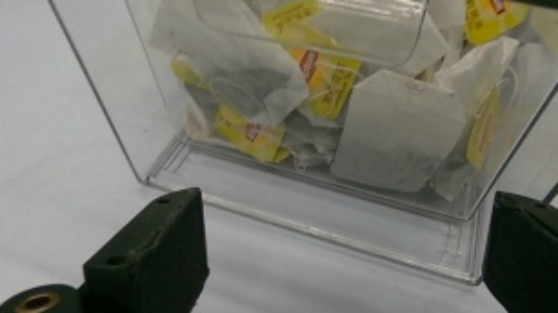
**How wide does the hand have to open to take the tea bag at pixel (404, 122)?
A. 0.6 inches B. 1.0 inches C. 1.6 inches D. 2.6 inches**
C

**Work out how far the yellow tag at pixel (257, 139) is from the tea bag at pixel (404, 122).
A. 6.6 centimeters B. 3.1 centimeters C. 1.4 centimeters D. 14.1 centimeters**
A

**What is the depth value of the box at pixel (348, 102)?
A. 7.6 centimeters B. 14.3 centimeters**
B

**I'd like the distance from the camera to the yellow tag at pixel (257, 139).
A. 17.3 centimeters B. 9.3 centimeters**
A

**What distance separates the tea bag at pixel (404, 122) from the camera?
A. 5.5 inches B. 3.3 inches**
A

